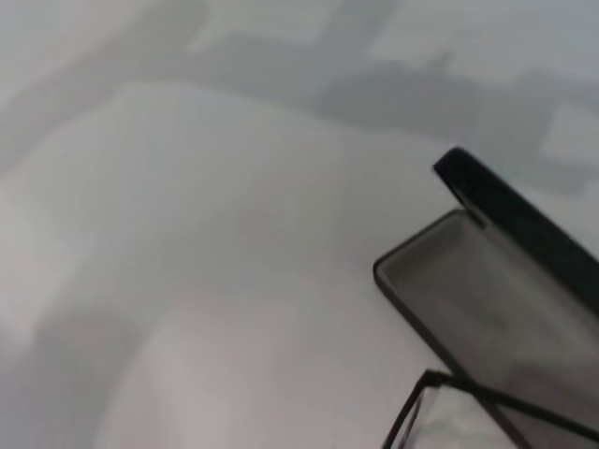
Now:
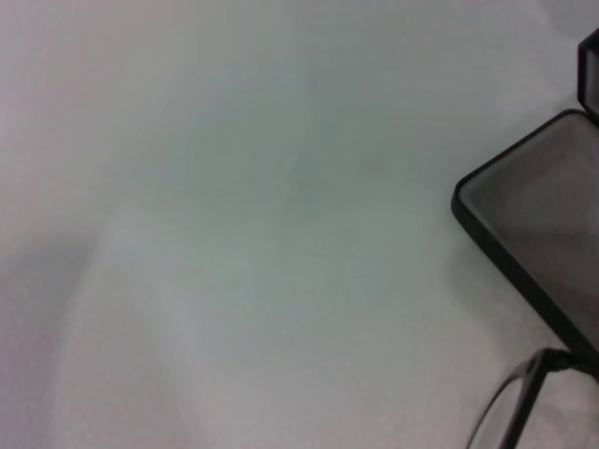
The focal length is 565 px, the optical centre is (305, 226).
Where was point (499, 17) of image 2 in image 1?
[413, 148]
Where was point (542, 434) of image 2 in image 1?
[434, 441]
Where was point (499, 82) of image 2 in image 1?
[411, 192]
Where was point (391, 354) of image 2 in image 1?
[328, 384]
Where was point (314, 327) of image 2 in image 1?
[273, 366]
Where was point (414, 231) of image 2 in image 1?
[348, 296]
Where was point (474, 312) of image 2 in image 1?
[389, 354]
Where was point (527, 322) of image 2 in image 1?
[426, 360]
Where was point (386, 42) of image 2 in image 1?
[333, 165]
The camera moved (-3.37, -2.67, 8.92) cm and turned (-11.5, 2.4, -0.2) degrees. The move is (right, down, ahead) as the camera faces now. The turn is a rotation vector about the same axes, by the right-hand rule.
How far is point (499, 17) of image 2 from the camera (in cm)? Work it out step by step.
In image 1: (413, 148)
Lens distortion: small
Without the rotation = (413, 148) rotated by (11.5, -2.4, 0.2) degrees = (394, 29)
Parallax in x = 394 - 499 = -105 px
Pixels from centre = 394 - 305 = 89 px
Depth = (focal length * move right - pixels from centre * move ahead) / parallax = (565 * (-3.37) - 89 * 8.92) / (-105) = (-1904.05 - 793.88) / (-105) = -2697.93 / (-105) = 25.7 cm
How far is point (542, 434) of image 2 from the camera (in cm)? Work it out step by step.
In image 1: (434, 441)
Lens distortion: small
Without the rotation = (434, 441) rotated by (11.5, -2.4, 0.2) degrees = (403, 318)
Parallax in x = 403 - 542 = -139 px
Pixels from centre = 403 - 305 = 98 px
Depth = (focal length * move right - pixels from centre * move ahead) / parallax = (565 * (-3.37) - 98 * 8.92) / (-139) = (-1904.05 - 874.16) / (-139) = -2778.21 / (-139) = 20.0 cm
